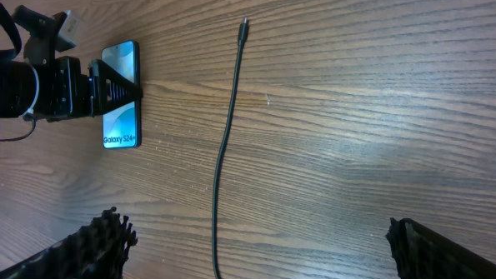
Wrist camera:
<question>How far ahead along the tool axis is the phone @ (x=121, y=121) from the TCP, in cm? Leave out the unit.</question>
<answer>29.1</answer>
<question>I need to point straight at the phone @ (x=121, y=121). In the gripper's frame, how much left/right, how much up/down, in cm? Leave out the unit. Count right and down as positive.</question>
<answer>(-21.1, 7.8)</answer>
